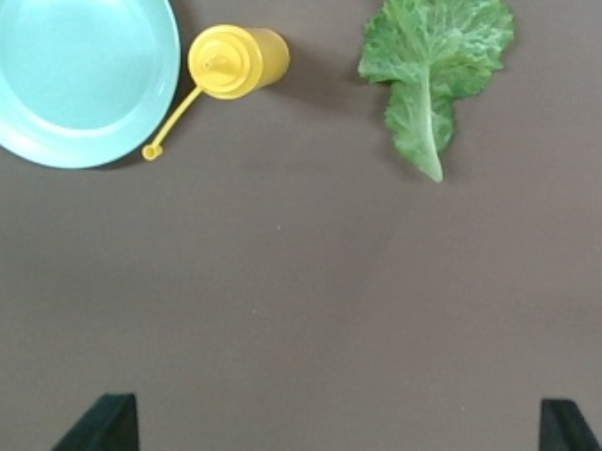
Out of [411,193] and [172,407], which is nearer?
[411,193]

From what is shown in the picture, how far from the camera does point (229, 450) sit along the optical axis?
687 millimetres

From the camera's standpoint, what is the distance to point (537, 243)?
0.582 meters

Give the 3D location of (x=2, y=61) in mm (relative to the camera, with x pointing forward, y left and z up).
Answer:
(610, 253, 142)

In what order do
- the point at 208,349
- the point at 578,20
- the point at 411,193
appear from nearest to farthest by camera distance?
the point at 578,20, the point at 411,193, the point at 208,349

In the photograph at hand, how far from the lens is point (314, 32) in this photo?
1.857ft

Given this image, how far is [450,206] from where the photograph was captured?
586mm

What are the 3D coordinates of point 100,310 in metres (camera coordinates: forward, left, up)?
(0.668, 0.182, -0.077)

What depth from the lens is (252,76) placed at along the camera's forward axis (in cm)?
44.1

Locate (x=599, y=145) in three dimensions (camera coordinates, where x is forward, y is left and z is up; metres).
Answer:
(0.550, -0.252, 0.067)

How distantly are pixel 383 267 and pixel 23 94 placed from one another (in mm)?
346

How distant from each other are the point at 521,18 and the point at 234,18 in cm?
23.9

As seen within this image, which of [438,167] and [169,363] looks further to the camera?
[169,363]

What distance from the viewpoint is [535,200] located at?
0.572 metres

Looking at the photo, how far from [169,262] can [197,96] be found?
0.505 feet

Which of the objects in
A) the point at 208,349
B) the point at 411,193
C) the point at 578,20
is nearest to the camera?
the point at 578,20

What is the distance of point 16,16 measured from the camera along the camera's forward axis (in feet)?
1.960

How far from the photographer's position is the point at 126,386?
685mm

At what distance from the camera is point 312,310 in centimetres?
63.3

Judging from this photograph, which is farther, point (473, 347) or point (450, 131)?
point (473, 347)

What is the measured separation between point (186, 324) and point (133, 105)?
0.205 m

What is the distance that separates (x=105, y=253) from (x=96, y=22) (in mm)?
206

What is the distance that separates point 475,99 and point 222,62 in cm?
23.3
